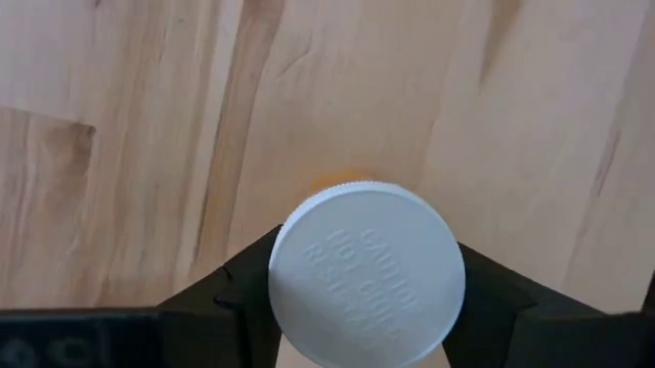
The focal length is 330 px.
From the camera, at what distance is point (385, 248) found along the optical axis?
2.90 inches

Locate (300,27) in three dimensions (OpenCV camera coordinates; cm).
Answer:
(-1.2, -6.3, 13.1)

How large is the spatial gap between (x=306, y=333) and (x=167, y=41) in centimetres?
11.5

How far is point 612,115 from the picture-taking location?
0.157 meters

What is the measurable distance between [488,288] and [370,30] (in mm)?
109

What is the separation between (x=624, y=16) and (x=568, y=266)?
0.393 ft

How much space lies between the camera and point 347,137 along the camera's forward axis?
0.139m

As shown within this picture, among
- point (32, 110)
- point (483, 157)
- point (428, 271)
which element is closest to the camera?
point (428, 271)

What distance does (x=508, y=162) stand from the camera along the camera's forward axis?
0.151m

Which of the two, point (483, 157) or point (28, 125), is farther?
point (483, 157)

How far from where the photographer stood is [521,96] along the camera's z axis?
0.148m

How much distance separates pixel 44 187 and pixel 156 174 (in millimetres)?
40

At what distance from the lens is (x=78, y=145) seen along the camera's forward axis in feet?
0.405

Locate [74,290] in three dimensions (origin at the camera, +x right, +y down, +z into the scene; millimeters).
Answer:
(-101, 41, 130)

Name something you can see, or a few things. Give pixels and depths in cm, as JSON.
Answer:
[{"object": "bottle", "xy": [365, 271], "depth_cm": 7.4}]

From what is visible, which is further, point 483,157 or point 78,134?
point 483,157

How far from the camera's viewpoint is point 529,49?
14.6 centimetres

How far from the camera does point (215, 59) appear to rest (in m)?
0.127
